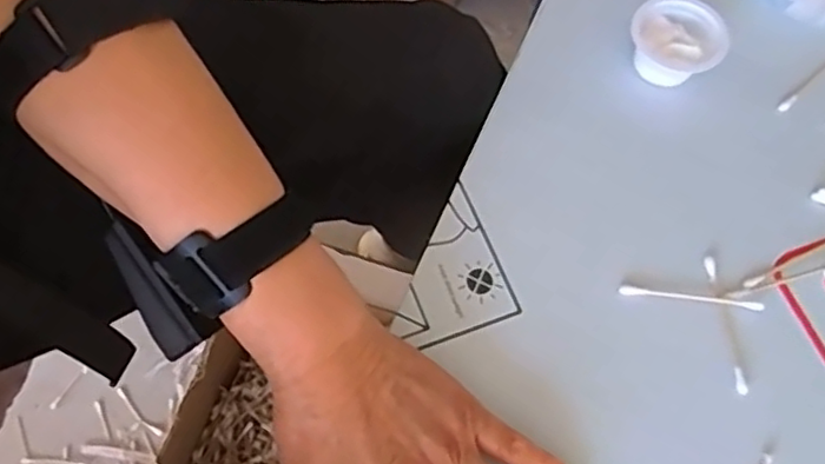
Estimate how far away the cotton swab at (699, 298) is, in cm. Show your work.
Endpoints: (618, 288), (764, 307)
True size ≈ 7.8 cm
Size in pixels = √((764 − 618)² + (307 − 288)²) = 147 px
Focal length ≈ 710 px
Distance = focal length × true size ÷ size in pixels = 710 × 7.8 ÷ 147 = 37.7 cm
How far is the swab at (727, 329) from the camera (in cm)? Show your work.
Endpoints: (707, 250), (748, 390)
True size ≈ 7.7 cm
Size in pixels = √((748 − 707)² + (390 − 250)²) = 146 px
Distance = focal length × true size ÷ size in pixels = 710 × 7.7 ÷ 146 = 37.4 cm
